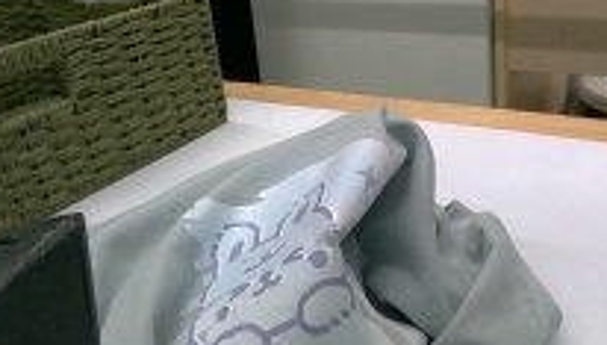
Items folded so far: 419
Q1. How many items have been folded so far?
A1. So far, 419 items have been folded.

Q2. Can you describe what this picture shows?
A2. A crumpled grey-green cloth with a cartoon animal print lies on a white tabletop, near a woven basket and a dark object at the left edge.

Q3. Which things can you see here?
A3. I can see a woven basket, a crumpled cloth with a cartoon print, a dark object at the left edge, and a white table with a wooden edge.

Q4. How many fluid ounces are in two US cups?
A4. Two US cups hold 16 US fluid ounces.

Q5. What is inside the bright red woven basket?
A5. The woven basket is green, not red, and its contents can't be seen.

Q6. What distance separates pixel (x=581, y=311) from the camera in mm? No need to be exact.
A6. 288 millimetres.

